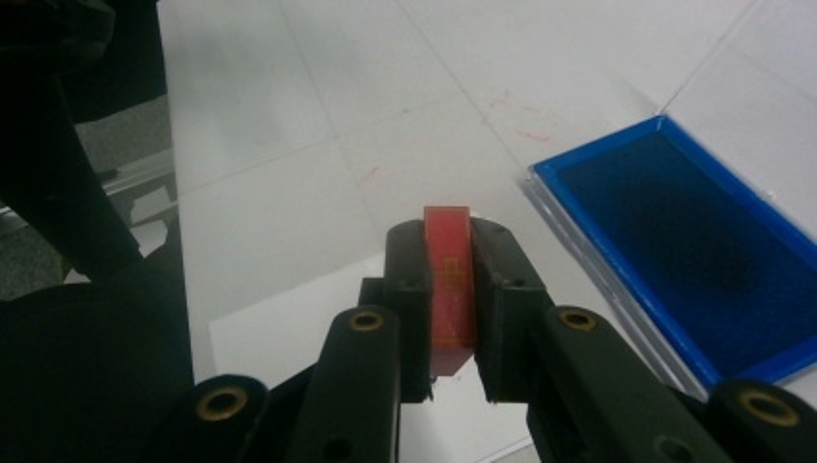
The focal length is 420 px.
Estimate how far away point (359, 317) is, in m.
0.07
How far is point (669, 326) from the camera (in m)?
0.17
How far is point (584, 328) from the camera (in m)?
0.07
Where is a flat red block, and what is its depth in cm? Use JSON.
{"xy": [448, 280], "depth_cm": 9.3}
